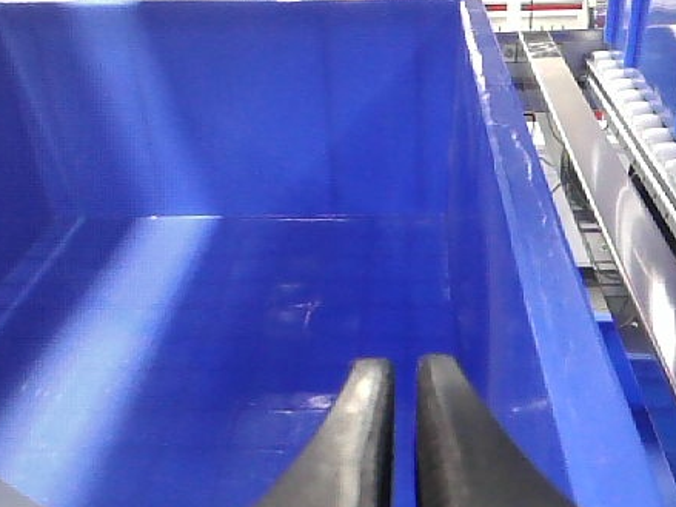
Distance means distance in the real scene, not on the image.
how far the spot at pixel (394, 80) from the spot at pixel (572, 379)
distance from the spot at pixel (394, 80) to the spot at pixel (572, 379) is roughly 39.5 cm

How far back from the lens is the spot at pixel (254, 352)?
In camera coordinates, the spot at pixel (254, 352) has a depth of 46.4 cm.

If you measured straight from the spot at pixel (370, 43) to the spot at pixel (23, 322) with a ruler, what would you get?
The distance separating the spot at pixel (370, 43) and the spot at pixel (23, 322) is roughly 29.3 cm.

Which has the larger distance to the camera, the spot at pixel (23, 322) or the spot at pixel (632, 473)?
Between the spot at pixel (23, 322) and the spot at pixel (632, 473), the more distant from the lens is the spot at pixel (23, 322).

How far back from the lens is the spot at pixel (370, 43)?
The distance from the camera to the spot at pixel (370, 43) is 53.0 cm.

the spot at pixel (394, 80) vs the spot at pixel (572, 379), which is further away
For the spot at pixel (394, 80) versus the spot at pixel (572, 379), the deeper object is the spot at pixel (394, 80).

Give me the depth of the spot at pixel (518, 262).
The estimated depth of the spot at pixel (518, 262) from the camera is 22.4 cm.

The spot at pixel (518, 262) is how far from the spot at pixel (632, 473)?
The straight-line distance between the spot at pixel (632, 473) and the spot at pixel (518, 262) is 8.3 cm.

